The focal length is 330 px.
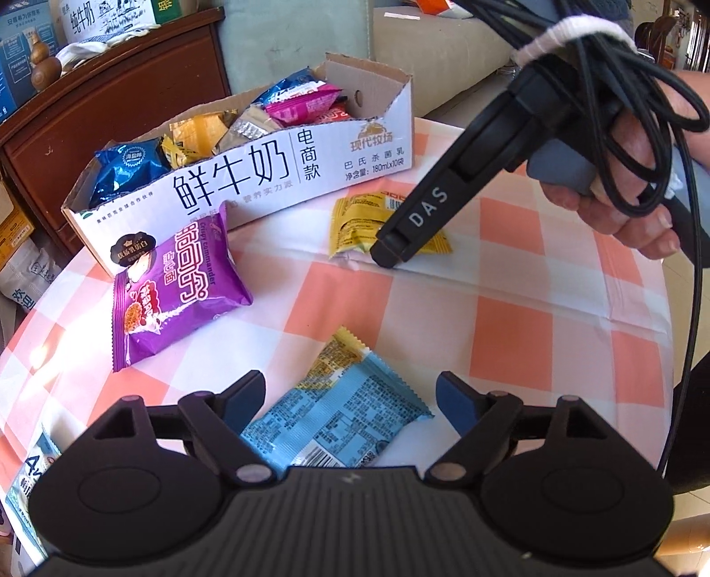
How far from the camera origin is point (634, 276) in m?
0.21

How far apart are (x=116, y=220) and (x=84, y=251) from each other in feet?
0.45

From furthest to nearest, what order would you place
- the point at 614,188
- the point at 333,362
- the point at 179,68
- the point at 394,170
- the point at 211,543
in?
1. the point at 179,68
2. the point at 394,170
3. the point at 333,362
4. the point at 614,188
5. the point at 211,543

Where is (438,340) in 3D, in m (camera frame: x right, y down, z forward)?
(0.050, 0.024, 0.185)

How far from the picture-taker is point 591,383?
161 mm

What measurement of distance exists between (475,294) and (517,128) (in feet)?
0.41

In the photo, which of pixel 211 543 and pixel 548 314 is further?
pixel 548 314

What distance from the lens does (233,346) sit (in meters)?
0.19

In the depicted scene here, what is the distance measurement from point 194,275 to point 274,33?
19.21 inches

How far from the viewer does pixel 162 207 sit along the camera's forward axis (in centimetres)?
20.3

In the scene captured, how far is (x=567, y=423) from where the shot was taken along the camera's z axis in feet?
0.23

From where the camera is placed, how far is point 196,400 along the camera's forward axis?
0.09 m

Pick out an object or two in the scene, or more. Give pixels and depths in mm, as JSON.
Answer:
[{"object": "blue packet", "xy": [337, 422], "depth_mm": 141}]

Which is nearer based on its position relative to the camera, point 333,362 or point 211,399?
point 211,399

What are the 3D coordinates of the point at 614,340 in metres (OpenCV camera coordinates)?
(0.185, 0.030, 0.176)

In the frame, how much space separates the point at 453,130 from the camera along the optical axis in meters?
0.34

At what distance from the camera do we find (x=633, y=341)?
6.84 inches

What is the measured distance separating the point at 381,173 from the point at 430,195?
6.37 inches
